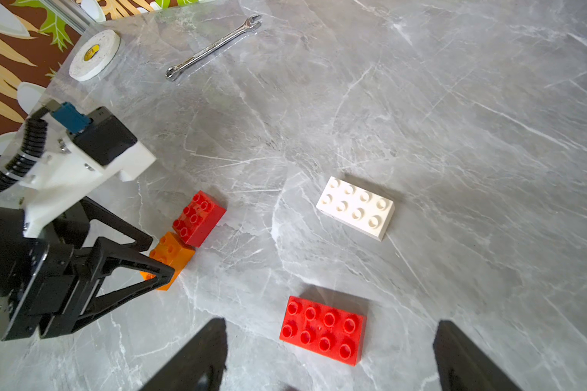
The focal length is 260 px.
The white brick seen at <348, 203> less wide than 10 millimetres? Answer yes or no.
Answer:
No.
If you measured from the camera, would the white brick seen at <348, 203> or the orange brick seen at <173, 253> be closer?
Answer:
The white brick.
how far is the orange brick seen at <173, 253> from the white brick seen at <348, 203> in real life
In millimetres, please.
Answer:
About 192 millimetres.
